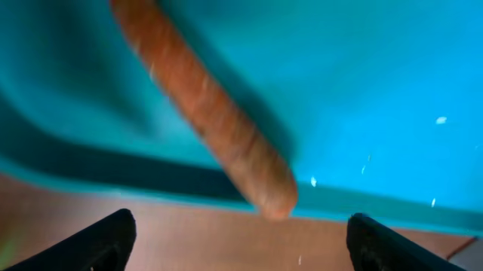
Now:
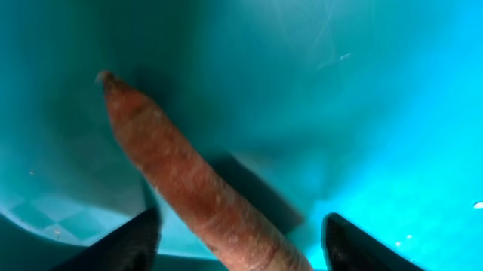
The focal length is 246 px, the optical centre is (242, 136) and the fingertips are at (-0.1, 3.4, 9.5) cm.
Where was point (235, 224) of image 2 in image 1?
[220, 108]
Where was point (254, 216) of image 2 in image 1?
[237, 107]
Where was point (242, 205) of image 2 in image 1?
[226, 95]
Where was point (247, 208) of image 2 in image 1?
[231, 99]
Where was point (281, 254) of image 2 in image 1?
[260, 143]
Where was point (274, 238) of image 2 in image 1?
[254, 130]
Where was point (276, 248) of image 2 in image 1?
[255, 136]
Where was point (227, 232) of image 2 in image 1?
[214, 113]
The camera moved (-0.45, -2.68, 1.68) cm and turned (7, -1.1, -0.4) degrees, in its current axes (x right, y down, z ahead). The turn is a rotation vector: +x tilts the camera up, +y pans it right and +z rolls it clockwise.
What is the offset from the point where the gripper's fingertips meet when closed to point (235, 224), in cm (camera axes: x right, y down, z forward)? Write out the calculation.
Match in image 1: (220, 108)
Lens distortion: small
Without the rotation = (220, 108) rotated by (-7, 1.1, 0.4) degrees = (225, 138)
Shift in y = 138 - 224 = -86 px
Pixels from centre = 138 - 136 = 2 px
Depth = (focal length × move down - pixels from centre × move ahead) / shift = (246 × (-2.68) - 2 × 1.68) / (-86) = (-659.28 - 3.36) / (-86) = -662.64 / (-86) = 7.7 cm
Right of the camera = (x - centre x) × depth / focal length = (235 - 242) × 7.7 / 246 = -0.2 cm
Down from the camera = (y - centre y) × depth / focal length = (224 - 136) × 7.7 / 246 = 2.8 cm
Offset = (right, down, depth) - fingertips = (-0.2, 2.8, 7.7) - (-0.1, 3.4, 9.5) = (-0.1, -0.6, -1.8) cm
Between the fingers? maybe
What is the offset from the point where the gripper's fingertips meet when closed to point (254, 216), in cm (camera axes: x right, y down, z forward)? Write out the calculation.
Match in image 1: (237, 107)
Lens distortion: small
Without the rotation = (237, 107) rotated by (-7, 1.1, 0.4) degrees = (242, 137)
Shift in y = 137 - 216 = -79 px
Pixels from centre = 137 - 136 = 1 px
Depth = (focal length × move down - pixels from centre × move ahead) / shift = (246 × (-2.68) - 1 × 1.68) / (-79) = (-659.28 - 1.68) / (-79) = -660.96 / (-79) = 8.4 cm
Right of the camera = (x - centre x) × depth / focal length = (254 - 242) × 8.4 / 246 = 0.4 cm
Down from the camera = (y - centre y) × depth / focal length = (216 - 136) × 8.4 / 246 = 2.7 cm
Offset = (right, down, depth) - fingertips = (0.4, 2.7, 8.4) - (-0.1, 3.4, 9.5) = (0.5, -0.7, -1.1) cm
Between the fingers? maybe
